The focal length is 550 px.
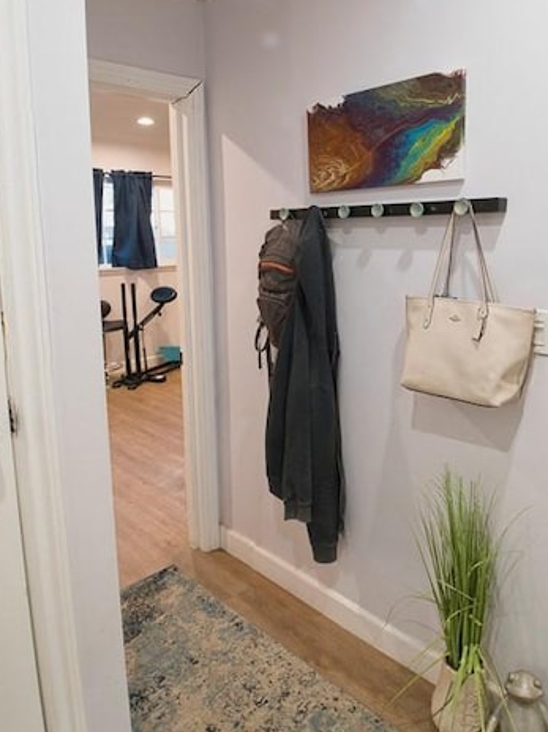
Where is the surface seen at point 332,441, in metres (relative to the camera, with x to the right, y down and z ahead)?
(0.22, 0.25, 1.98)

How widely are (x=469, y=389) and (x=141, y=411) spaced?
3855 mm

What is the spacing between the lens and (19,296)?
1.09m

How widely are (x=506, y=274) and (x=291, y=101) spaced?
1.04 m

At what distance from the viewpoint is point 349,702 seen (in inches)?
74.7

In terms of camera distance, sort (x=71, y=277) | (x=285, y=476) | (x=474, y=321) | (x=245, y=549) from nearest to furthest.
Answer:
1. (x=71, y=277)
2. (x=474, y=321)
3. (x=285, y=476)
4. (x=245, y=549)

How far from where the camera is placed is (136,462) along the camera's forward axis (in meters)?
3.92

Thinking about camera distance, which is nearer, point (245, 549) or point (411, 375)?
point (411, 375)

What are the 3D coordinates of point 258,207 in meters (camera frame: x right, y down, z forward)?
(-0.06, -0.66, 2.18)

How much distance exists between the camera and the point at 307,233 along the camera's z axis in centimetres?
186

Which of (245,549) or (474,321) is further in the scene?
(245,549)

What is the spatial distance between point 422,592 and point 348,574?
328mm

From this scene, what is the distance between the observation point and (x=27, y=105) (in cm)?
101

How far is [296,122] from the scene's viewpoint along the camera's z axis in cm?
193

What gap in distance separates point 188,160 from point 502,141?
1.41 m

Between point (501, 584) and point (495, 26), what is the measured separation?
5.27ft

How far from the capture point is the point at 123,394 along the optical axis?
552 cm

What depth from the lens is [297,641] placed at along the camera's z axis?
86.0 inches

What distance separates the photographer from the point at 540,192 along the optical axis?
136 centimetres

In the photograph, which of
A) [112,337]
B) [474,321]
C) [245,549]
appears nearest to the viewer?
[474,321]

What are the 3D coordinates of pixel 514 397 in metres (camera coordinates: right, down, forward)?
(0.65, 0.08, 1.46)

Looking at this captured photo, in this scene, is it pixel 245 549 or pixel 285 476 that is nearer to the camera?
pixel 285 476

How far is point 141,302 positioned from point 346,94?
484 cm
